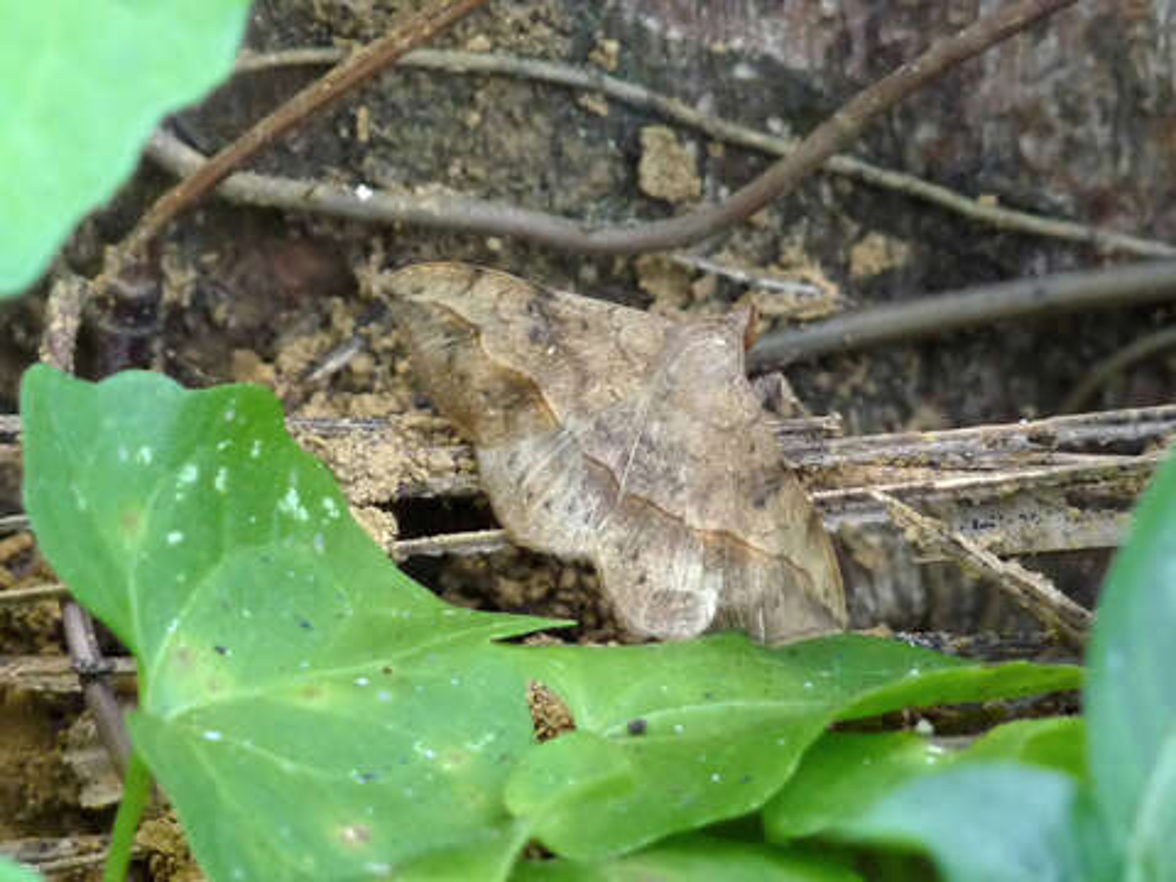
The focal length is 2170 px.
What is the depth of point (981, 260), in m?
0.25
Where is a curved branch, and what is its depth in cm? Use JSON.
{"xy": [731, 138], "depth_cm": 23.3}
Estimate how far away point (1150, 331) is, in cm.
25.9
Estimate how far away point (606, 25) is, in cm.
22.7
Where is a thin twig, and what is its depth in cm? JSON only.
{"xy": [998, 572], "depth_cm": 18.7}
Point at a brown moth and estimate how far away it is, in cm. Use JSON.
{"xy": [623, 449], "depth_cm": 18.7}
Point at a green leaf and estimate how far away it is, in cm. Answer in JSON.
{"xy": [719, 723], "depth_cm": 16.9}
